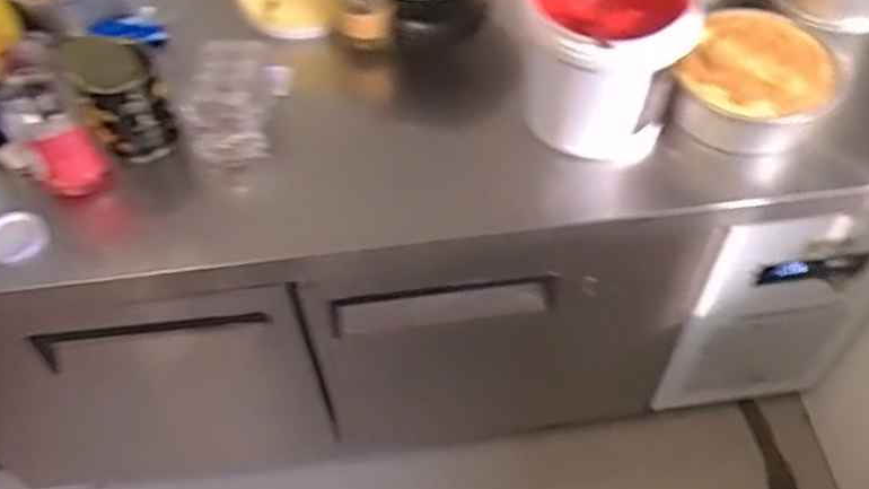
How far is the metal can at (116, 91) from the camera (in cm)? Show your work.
Opposite edges: (86, 34), (160, 156)
Physical size: about 18.0 cm
Size in pixels = sqrt((160 - 86)^2 + (156 - 34)^2) = 143 px
Focal length: about 810 px
Distance from the camera = focal length * physical size / size in pixels = 810 * 18.0 / 143 = 102.0 cm
